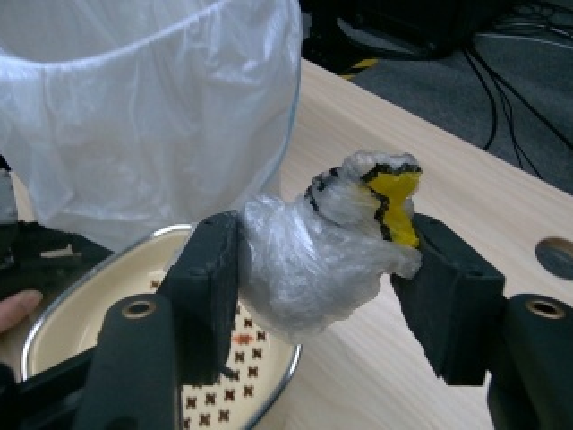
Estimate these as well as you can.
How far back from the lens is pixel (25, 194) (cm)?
47.2 cm
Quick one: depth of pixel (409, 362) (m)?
0.331 m
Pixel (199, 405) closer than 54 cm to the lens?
yep
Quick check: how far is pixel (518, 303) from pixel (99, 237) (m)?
0.317 m
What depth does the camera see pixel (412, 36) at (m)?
1.672 m
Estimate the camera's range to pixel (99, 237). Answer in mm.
319 mm
